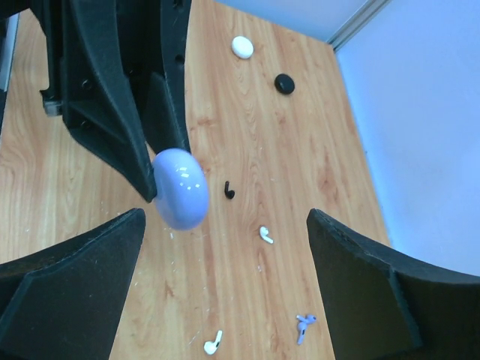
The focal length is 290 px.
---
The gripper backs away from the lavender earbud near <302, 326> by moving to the left.
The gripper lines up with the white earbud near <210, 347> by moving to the left.
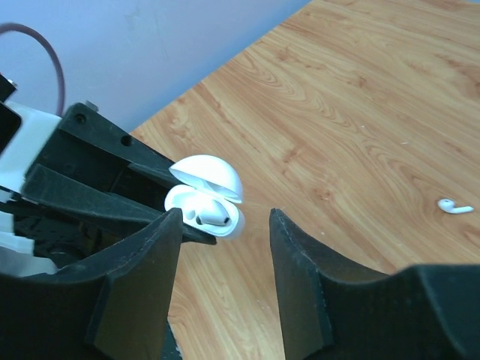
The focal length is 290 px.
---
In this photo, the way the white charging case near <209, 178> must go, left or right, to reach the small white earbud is right.
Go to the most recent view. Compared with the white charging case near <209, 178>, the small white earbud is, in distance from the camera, farther.
